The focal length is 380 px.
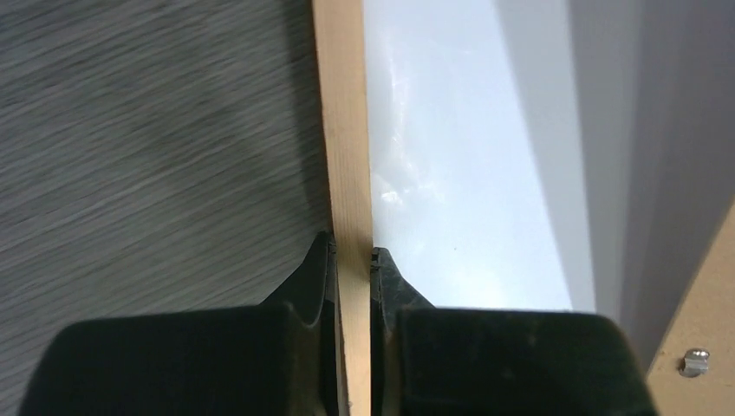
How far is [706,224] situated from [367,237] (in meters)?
0.19

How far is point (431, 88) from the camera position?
0.476 ft

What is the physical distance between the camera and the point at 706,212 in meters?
0.20

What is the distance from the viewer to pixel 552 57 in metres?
0.15

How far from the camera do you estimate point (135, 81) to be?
123 mm

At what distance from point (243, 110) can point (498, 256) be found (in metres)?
0.13

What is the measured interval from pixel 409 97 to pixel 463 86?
0.02 metres

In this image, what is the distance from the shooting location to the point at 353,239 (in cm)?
14.3

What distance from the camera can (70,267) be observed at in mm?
141

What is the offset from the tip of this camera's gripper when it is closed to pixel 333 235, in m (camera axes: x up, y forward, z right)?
(0.008, -0.004, -0.010)

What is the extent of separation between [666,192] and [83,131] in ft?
0.84

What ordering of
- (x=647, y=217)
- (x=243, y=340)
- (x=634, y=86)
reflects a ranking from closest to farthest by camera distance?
(x=243, y=340) < (x=634, y=86) < (x=647, y=217)

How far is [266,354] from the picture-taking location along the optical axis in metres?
0.04

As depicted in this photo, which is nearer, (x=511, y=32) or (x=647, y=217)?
(x=511, y=32)

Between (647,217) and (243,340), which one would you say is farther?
(647,217)

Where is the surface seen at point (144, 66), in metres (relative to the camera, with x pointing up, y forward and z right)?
(0.047, 0.122, -0.073)

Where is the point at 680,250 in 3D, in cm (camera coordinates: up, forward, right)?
(-2.3, 20.6, 17.4)

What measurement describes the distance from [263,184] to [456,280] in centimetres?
10.2

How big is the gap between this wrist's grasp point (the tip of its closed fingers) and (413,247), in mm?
32

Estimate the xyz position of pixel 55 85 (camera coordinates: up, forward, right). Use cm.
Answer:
(4.0, 11.9, -10.0)

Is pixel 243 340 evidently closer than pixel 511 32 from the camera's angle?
Yes

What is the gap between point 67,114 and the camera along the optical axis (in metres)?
0.12

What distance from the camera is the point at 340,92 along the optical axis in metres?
0.13

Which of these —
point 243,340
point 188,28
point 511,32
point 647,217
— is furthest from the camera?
point 647,217

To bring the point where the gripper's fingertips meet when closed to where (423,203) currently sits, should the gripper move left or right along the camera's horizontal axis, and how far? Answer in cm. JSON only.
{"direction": "right", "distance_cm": 2.8}

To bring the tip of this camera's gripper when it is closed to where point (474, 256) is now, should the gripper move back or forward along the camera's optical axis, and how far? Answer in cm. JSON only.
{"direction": "forward", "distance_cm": 3.1}

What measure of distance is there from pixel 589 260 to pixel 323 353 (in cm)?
18.4
